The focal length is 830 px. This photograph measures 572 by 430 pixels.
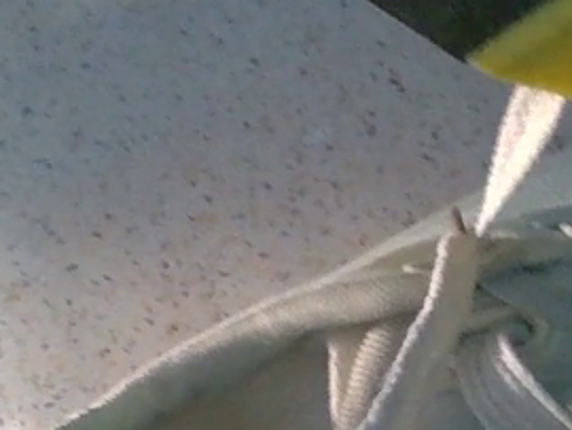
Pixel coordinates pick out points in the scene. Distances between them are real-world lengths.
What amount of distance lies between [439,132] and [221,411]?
5.11 inches

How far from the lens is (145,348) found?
267 mm

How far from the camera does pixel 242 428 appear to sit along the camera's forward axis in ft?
0.596

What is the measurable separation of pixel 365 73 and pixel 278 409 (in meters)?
0.145

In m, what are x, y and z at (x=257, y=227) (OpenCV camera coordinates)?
(-0.010, 0.005, 0.275)

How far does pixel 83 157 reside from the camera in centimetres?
30.7

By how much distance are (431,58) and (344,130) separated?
0.123 feet

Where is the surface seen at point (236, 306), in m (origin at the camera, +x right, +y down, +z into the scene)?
(-0.016, 0.029, 0.264)

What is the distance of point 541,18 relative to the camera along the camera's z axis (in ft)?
0.360

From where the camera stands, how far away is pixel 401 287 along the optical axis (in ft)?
0.533

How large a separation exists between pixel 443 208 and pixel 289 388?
0.333 ft

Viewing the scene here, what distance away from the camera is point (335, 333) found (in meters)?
0.170

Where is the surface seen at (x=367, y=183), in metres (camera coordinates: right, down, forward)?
(0.026, -0.010, 0.271)

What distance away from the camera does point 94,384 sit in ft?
0.871

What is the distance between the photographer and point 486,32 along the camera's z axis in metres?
0.114

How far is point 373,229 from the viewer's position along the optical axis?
0.863ft
